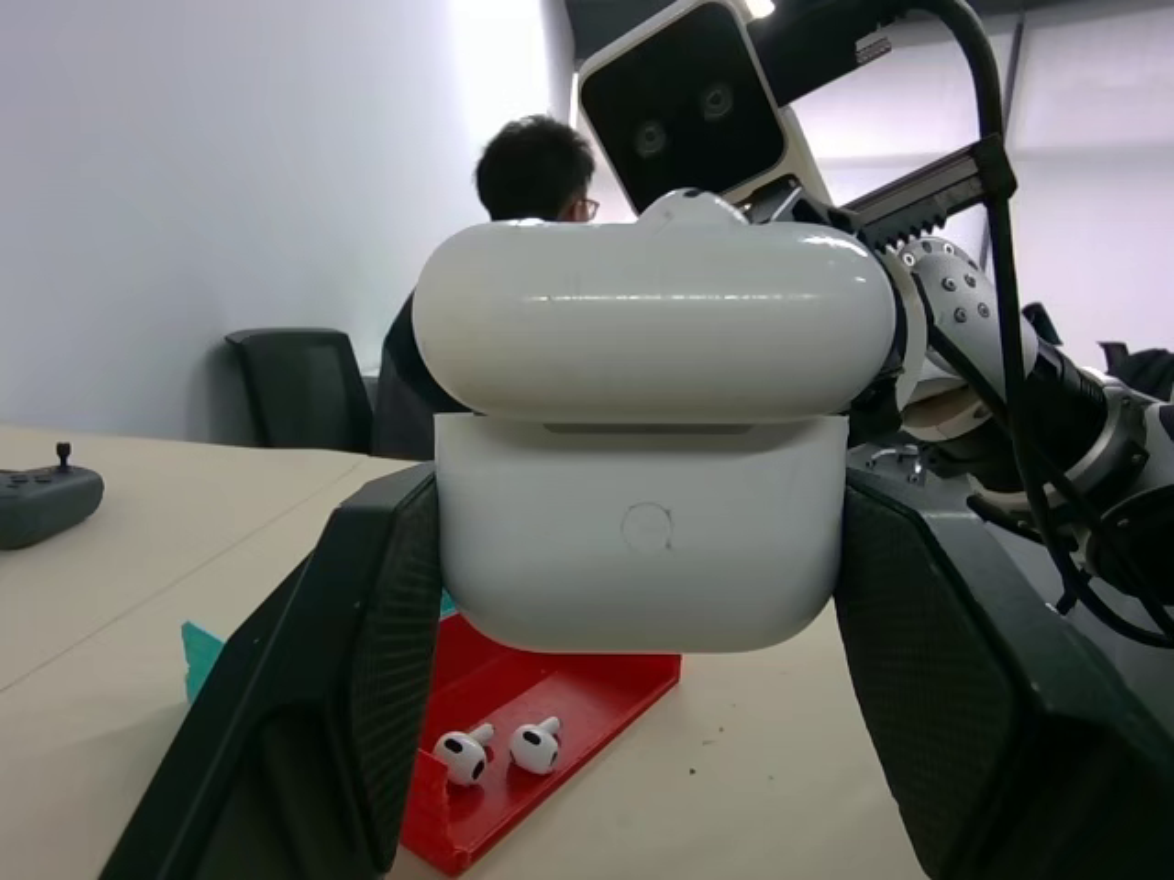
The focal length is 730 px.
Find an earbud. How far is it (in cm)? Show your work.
Position in the image: (463, 750)
Edge pixels: (434, 745), (486, 757)
Apparent span = √((486 − 434)² + (757 − 745)²) = 53 px
Real span ≈ 1.9 cm
Depth = focal length × real span ÷ apparent span = 730 × 1.9 ÷ 53 = 26.2 cm
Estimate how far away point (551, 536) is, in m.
0.087
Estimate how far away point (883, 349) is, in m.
0.080
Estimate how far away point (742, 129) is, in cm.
17.1
